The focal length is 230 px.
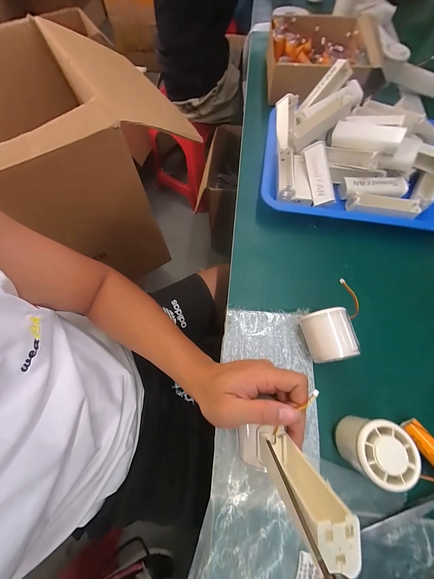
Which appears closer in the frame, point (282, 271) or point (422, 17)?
point (282, 271)

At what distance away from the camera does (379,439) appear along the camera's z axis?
22.7 cm

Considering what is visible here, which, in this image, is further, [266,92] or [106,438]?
[266,92]

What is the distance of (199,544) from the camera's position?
0.787 ft

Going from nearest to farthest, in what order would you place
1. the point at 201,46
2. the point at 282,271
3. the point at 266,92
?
the point at 282,271
the point at 266,92
the point at 201,46

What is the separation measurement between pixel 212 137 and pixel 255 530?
1.172 meters

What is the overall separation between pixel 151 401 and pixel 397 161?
62.3cm

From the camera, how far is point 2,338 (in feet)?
0.637

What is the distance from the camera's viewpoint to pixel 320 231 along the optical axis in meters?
0.388

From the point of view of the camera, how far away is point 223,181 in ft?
3.820

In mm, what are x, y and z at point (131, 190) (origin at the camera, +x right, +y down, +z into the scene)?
(-162, -186, 431)

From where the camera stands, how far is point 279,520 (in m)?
0.245

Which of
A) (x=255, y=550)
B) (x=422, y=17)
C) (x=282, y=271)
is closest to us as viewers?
(x=255, y=550)

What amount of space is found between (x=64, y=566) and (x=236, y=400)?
121.7 cm

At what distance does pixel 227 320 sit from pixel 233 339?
2.8 centimetres

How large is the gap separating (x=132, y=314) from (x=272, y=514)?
11.12 inches

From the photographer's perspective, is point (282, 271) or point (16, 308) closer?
point (16, 308)

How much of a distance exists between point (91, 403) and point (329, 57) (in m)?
0.732

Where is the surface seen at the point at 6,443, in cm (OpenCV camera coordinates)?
(-17.4, 12.7, 18.9)

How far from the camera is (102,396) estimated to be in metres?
0.310

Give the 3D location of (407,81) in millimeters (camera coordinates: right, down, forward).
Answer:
(411, -447, 493)

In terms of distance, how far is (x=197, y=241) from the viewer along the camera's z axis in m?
1.359

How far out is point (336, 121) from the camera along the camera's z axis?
39.0 centimetres
